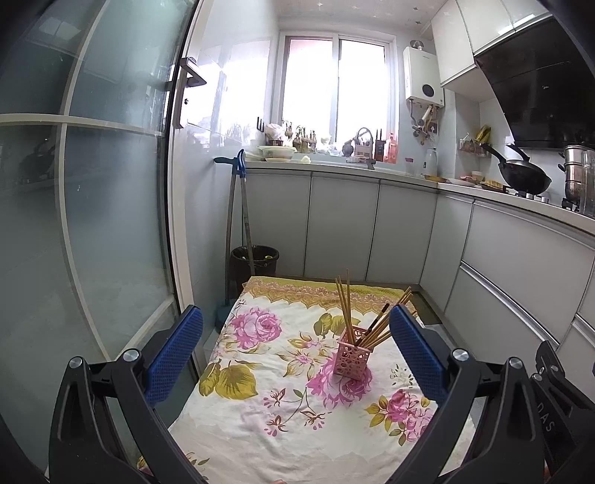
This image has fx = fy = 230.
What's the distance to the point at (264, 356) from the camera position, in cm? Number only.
49.8
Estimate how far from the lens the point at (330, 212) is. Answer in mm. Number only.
1313
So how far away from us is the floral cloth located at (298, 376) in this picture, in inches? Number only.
17.6
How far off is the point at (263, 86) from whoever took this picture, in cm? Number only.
146.2
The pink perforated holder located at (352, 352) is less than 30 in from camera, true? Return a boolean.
true
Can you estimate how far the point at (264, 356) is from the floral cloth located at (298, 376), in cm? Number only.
9.8
